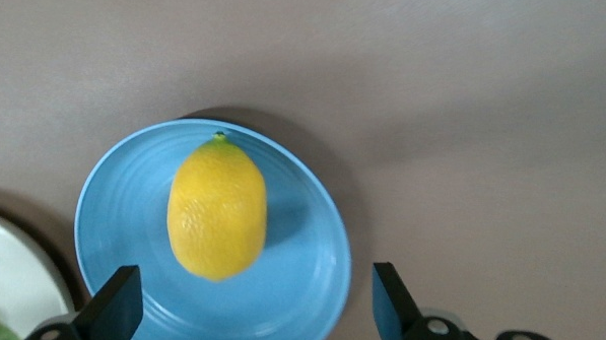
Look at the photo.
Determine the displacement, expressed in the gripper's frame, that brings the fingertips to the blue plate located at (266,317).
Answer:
left: 0.1 inches, down: 4.0 inches and forward: 5.0 inches
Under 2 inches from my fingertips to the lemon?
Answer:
no
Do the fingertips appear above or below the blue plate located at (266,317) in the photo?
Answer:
above
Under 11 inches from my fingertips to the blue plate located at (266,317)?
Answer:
yes
